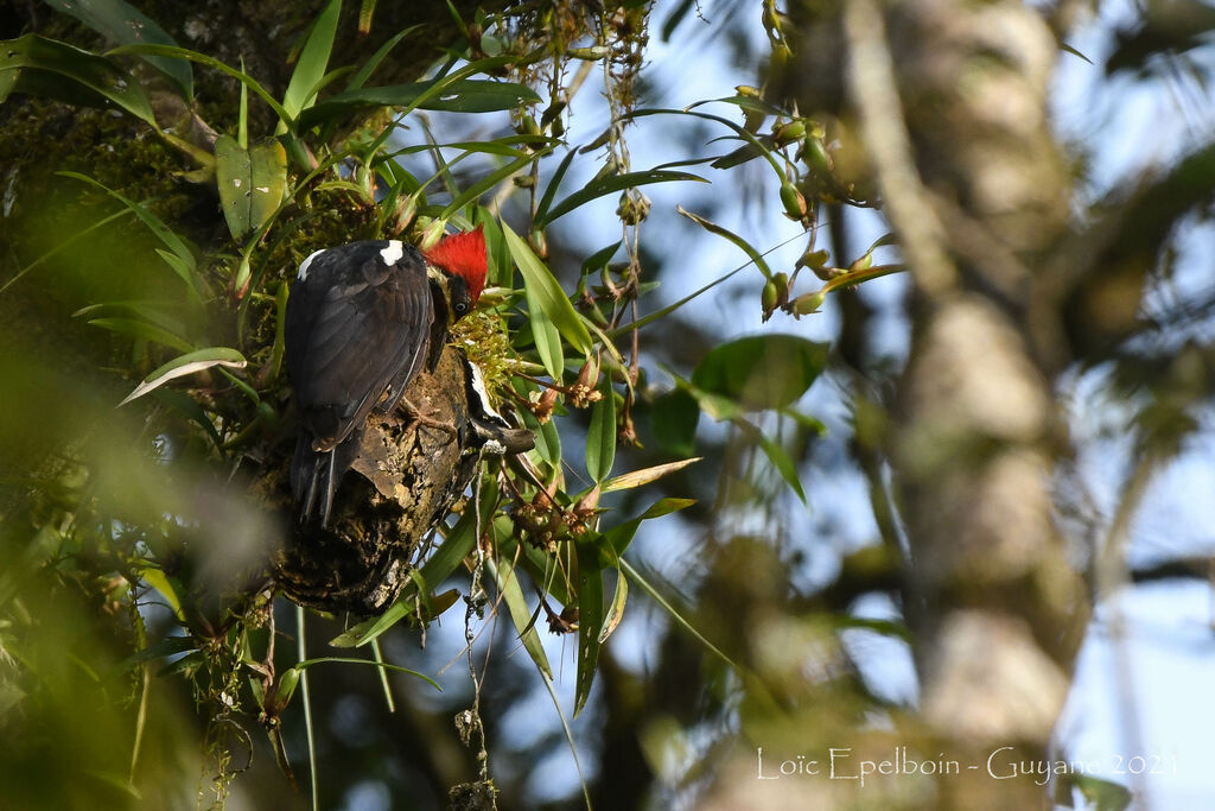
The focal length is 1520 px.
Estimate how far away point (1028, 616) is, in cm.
154.0
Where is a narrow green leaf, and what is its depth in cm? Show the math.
Pixel: (428, 95)
Endpoints: (300, 114), (534, 90)
Size in pixels = √((534 − 300)² + (114 − 90)²) = 235 px
Physical size ≈ 20.3 cm
Depth = focal length × physical size ÷ size in pixels = 1520 × 20.3 ÷ 235 = 131.3 cm
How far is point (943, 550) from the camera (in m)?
1.57
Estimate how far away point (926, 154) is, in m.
1.84
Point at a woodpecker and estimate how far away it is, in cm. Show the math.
Pixel: (367, 343)
Endpoints: (299, 518), (478, 226)
Size in pixels = √((478 − 299)² + (518 − 226)²) = 342 px
Physical size ≈ 27.1 cm
Depth = focal length × physical size ÷ size in pixels = 1520 × 27.1 ÷ 342 = 120.4 cm
